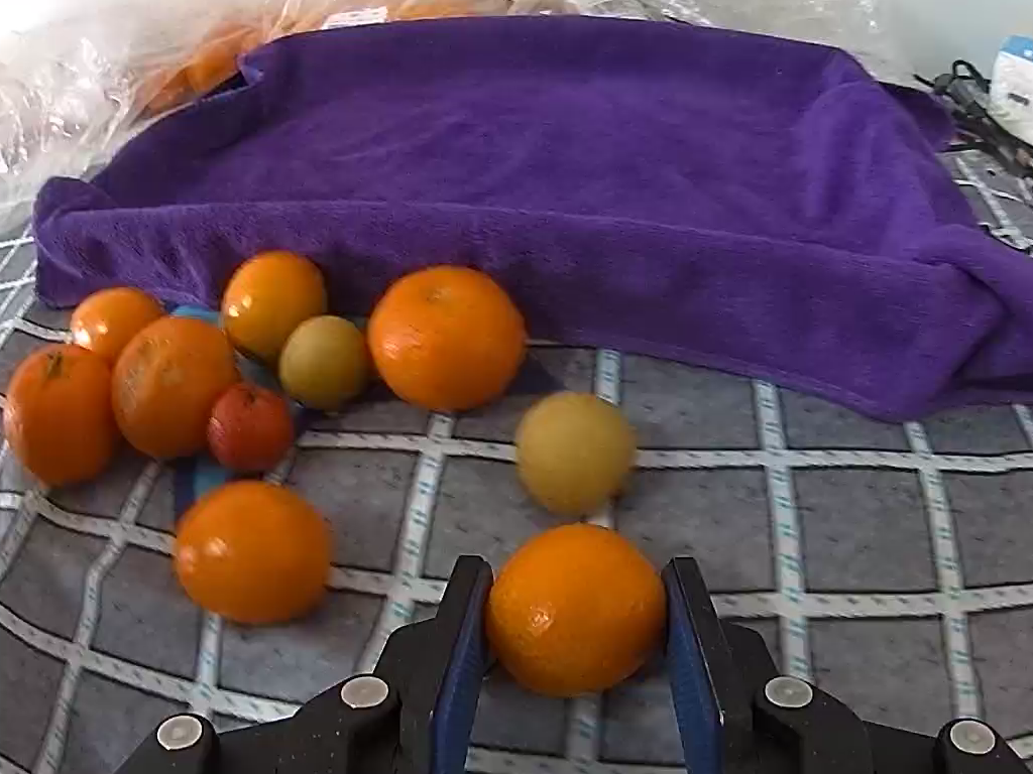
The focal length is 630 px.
Question: If a person has spotted the fruit at (577, 602), is looking rightward in the picture the right advice for finding the smooth orange at (252, 547)? Answer in JSON.
Answer: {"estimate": "no"}

Question: To move the purple towel at (706, 197) away from the middle of the image, do I slide it right or left? Answer in JSON.
Answer: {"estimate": "right"}

Question: If the smooth orange at (252, 547) got shoved toward the smaller orange at (56, 401), would it move to the right from the camera's view? Answer in JSON.
Answer: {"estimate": "no"}

Question: Where should a robot be, right or left of the purple towel at (706, 197), to push it away from the side edge of the picture it's nearest? Answer in JSON.
Answer: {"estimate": "right"}

Question: If a sheet slid horizontally across the camera's lens and covered the smaller orange at (56, 401) before the fruit at (577, 602), which side did it come in from, right or left? Answer in JSON.
Answer: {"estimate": "left"}

